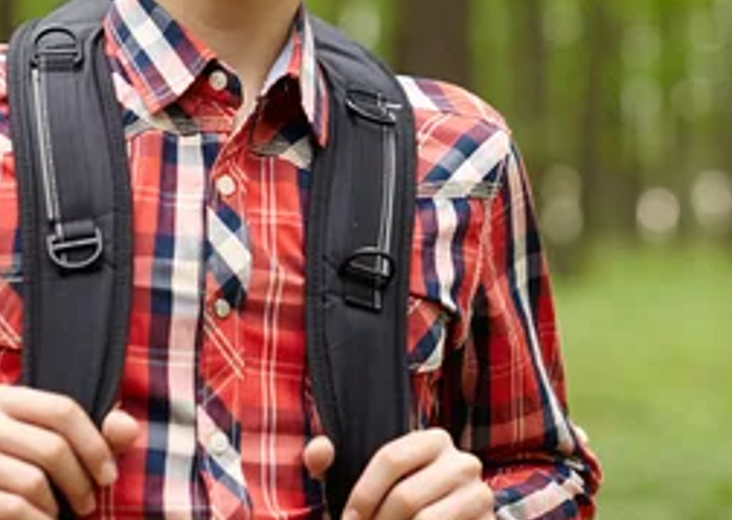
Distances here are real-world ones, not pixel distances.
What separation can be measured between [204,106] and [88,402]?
372 millimetres

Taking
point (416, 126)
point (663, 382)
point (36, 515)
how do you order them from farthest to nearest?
point (663, 382)
point (416, 126)
point (36, 515)

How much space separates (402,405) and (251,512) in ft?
0.63

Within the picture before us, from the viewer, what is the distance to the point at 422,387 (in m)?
1.93

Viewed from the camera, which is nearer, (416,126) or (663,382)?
(416,126)

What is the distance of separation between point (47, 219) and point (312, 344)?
0.30m

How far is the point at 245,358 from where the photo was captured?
1.80m

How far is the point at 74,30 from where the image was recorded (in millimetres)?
1888

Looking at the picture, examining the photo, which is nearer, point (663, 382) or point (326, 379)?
point (326, 379)

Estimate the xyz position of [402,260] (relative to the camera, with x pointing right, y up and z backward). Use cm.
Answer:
(4, 0, -182)

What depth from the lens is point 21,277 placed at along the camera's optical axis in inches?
69.1

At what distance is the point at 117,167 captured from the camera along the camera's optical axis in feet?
5.80

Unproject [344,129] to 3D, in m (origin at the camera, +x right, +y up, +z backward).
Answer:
(-0.02, 0.15, -1.89)

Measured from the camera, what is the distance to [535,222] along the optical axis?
6.90 feet

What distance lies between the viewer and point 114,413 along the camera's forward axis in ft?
5.37

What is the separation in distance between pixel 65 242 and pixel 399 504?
1.39ft

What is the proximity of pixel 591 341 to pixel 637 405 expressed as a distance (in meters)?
4.41

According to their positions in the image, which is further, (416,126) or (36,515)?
(416,126)

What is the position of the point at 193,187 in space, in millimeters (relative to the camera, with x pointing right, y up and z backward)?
(-185, 78, -1820)

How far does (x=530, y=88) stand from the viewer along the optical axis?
91.4 ft

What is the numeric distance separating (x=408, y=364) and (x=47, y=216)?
421 millimetres

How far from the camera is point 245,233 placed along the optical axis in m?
1.82

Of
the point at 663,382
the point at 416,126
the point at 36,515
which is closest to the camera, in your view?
the point at 36,515
